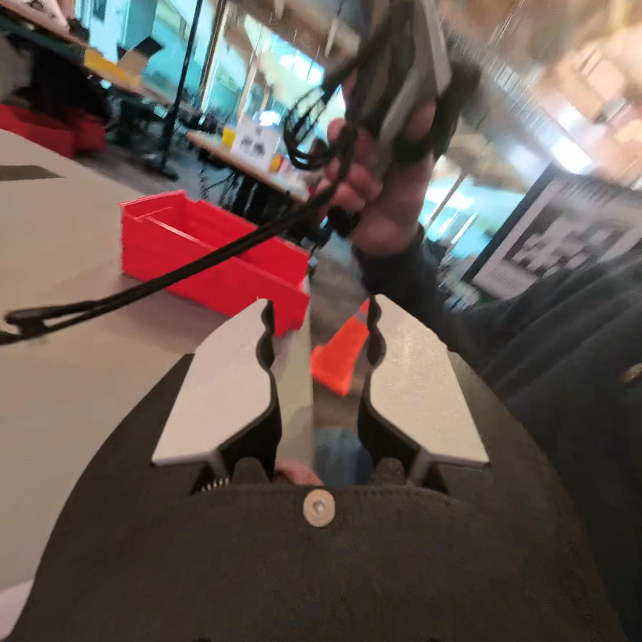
Looking through the camera, point (284,468) is about 270mm away.
Point (372,517) is at a depth of 48mm.
Looking through the camera, point (322,618) is about 38mm away.
The depth of point (534,247) is 624mm.
Point (576,12) is at a depth of 2721mm.
Straight-line distance, point (282,324) to point (576,12): 4680mm.
In this photo, of point (282,324) and point (631,581), the one closer to the camera is point (631,581).
